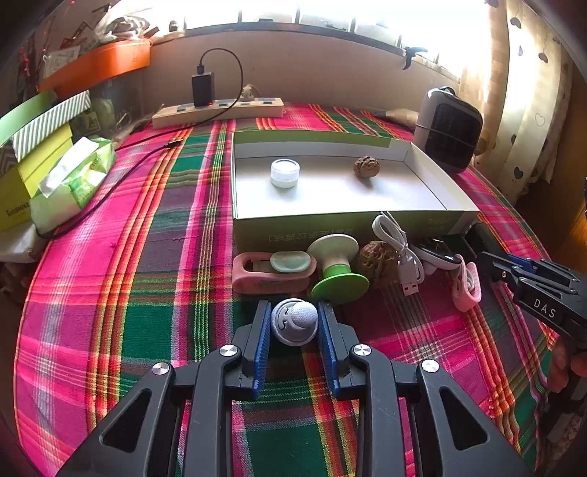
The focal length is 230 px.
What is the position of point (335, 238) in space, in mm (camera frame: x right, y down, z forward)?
(24, -7, 128)

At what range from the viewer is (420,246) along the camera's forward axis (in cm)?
15.3

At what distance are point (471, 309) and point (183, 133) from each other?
1.429 ft

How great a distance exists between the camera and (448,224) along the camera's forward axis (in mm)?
175

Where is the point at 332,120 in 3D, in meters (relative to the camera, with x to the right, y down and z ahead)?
(0.078, -0.254, 0.389)

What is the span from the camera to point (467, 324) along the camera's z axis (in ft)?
0.428

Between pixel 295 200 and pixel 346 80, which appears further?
pixel 346 80

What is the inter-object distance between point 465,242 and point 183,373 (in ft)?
0.861

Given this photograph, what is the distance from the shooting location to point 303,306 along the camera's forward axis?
10.0 cm

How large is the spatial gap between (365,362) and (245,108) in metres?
0.412

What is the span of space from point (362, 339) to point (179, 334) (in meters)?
0.108

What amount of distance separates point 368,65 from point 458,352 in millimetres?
620

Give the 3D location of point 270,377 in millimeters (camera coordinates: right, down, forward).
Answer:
(-12, 67, 105)

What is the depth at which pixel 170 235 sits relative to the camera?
0.528 ft

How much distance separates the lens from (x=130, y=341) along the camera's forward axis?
10.4cm

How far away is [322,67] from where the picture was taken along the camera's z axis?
16.45 inches

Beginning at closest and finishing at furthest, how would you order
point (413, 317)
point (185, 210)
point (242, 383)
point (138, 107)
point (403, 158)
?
point (242, 383), point (413, 317), point (185, 210), point (403, 158), point (138, 107)

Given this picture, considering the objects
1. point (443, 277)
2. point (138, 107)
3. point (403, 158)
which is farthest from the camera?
point (138, 107)

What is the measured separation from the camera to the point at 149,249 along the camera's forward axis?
0.492 feet

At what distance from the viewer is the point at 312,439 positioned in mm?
84

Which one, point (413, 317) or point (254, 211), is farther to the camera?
point (254, 211)

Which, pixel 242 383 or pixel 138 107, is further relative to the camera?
pixel 138 107

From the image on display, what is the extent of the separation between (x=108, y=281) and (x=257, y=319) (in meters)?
0.125
